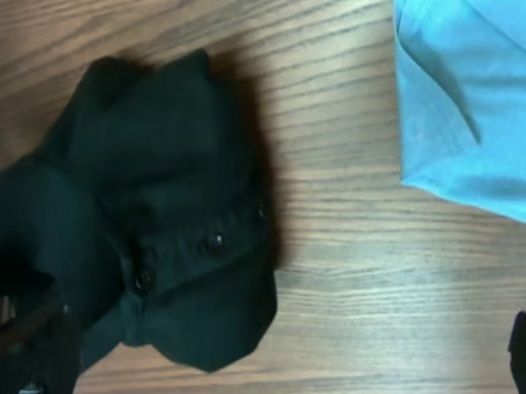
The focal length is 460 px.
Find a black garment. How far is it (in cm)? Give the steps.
Location: (126, 209)
Edge pixels: (49, 129), (258, 339)
Apparent span = √((258 − 49)² + (339 − 129)²) = 296 px
Physical span ≈ 18.3 cm
Depth = focal length × physical span ÷ apparent span = 460 × 18.3 ÷ 296 = 28.4 cm
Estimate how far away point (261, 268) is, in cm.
28.4
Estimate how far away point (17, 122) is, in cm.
35.0
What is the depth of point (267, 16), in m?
0.270
